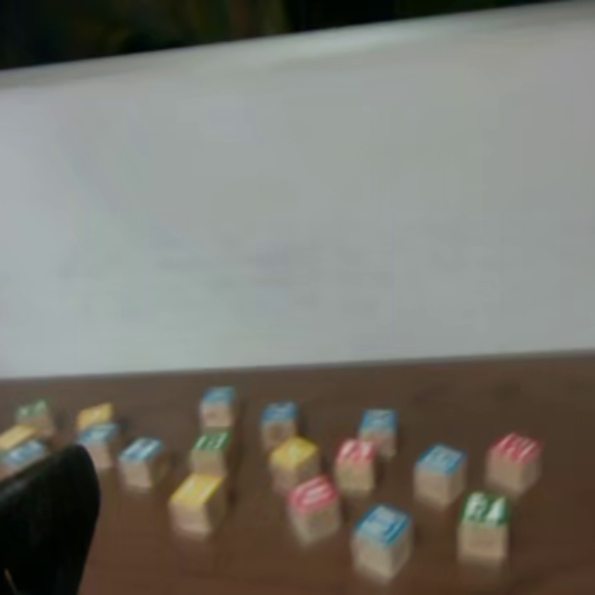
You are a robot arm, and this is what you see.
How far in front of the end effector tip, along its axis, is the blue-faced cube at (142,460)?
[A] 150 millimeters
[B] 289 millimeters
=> [B]
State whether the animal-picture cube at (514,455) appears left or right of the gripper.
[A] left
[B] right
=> [B]
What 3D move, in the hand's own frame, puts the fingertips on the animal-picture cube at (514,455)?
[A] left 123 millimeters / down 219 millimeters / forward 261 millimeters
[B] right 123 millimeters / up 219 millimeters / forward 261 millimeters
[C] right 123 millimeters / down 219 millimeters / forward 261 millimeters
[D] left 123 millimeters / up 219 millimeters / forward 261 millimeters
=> [C]
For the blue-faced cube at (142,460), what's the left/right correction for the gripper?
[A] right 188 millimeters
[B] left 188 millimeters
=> [B]
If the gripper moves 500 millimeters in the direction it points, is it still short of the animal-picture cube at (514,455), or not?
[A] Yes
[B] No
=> [B]
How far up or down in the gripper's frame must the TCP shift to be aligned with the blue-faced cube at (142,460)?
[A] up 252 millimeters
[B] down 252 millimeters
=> [B]
